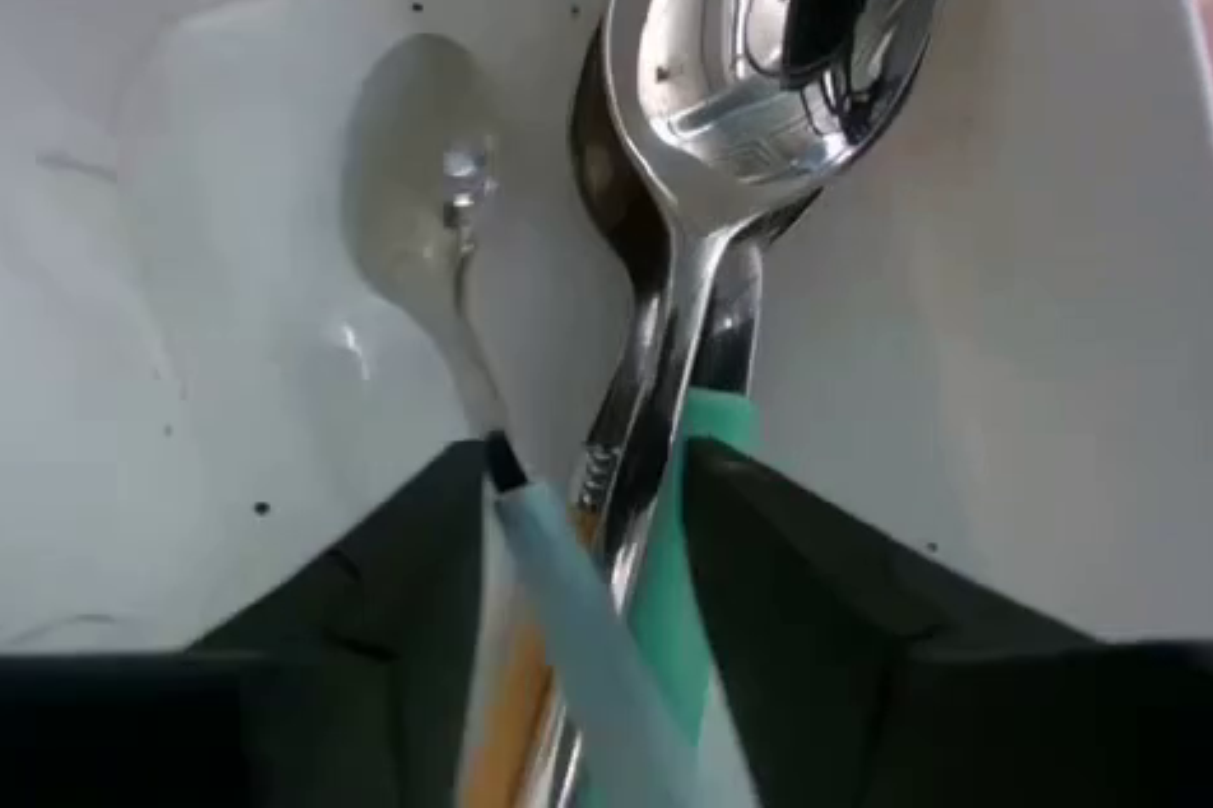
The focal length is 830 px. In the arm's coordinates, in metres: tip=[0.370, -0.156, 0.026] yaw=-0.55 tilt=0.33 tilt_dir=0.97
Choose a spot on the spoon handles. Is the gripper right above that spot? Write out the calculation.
Spoon handles: pixel (607, 559)
Spot straight below the gripper: (598, 482)
Gap right in the image ~ 0.001 m
Gap up in the image ~ -0.010 m
Image right, in the arm's axes = (cos(yaw), sin(yaw)) = (cos(-0.55), sin(-0.55)) = (0.853, -0.523)
Image up, in the arm's axes = (-sin(yaw), cos(yaw)) = (0.523, 0.853)
Move = gap right * image right + gap up * image up = 0.001 * (0.853, -0.523) + (-0.010) * (0.523, 0.853) = (-0.004, -0.009) m
Target = tip + move = (0.370, -0.156) + (-0.004, -0.009) = (0.366, -0.165) m
Distance to move = sqrt((-0.004)**2 + (-0.009)**2) = 0.010 m
Lined up (within 0.02 m)? 0.010 < 0.02, so yes
